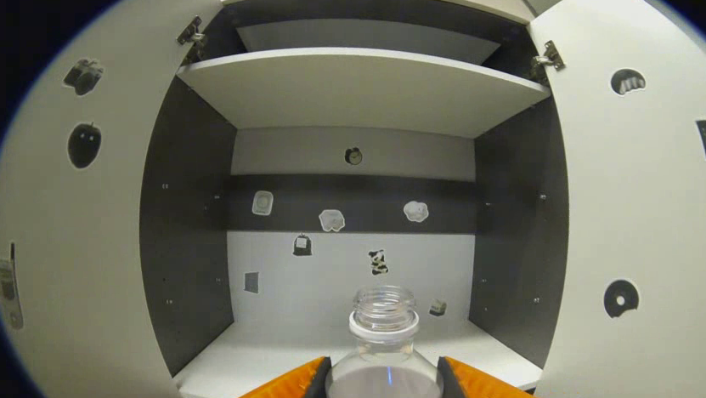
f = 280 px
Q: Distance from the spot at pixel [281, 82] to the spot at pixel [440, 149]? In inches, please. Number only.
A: 12.5
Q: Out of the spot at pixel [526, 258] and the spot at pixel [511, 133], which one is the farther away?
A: spot at pixel [511, 133]
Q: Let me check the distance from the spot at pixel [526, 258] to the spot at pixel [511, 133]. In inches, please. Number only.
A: 8.9
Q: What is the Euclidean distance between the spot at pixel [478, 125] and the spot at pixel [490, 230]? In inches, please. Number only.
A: 8.5
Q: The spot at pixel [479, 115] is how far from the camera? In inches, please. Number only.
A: 15.7
